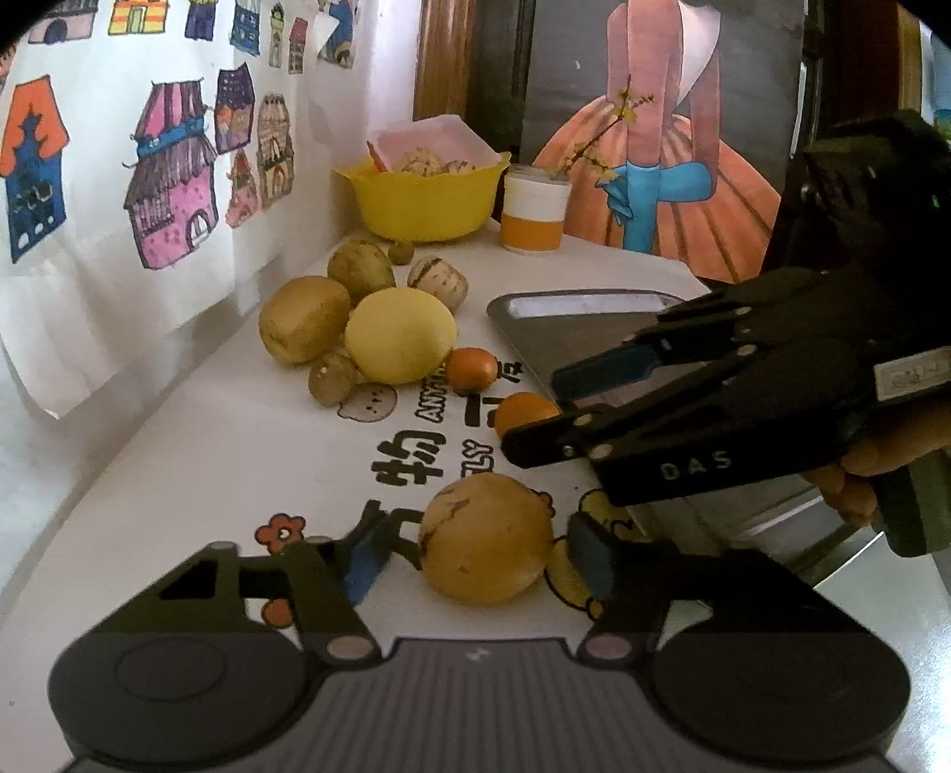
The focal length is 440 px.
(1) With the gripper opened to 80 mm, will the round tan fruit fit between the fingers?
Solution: Yes.
